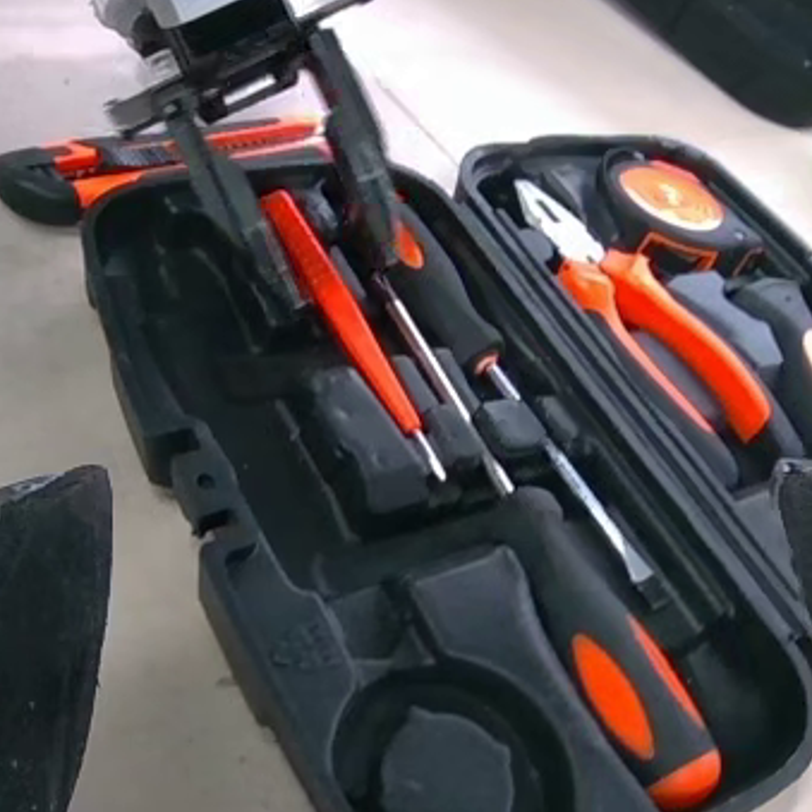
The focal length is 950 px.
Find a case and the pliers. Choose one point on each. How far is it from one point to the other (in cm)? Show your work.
Case: pixel (377, 600), depth ≈ 24.8 cm
Pliers: pixel (616, 286), depth ≈ 34.8 cm
Gap in the image plane ≈ 13.2 cm
Depth gap = 34.8 - 24.8 = 10.0 cm
Total distance = √(gap in the image plane² + depth gap²) = √(13.2² + 10.0²) = 16.6 cm
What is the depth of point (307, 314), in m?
0.305
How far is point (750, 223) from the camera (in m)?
0.392
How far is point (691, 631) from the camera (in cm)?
26.7
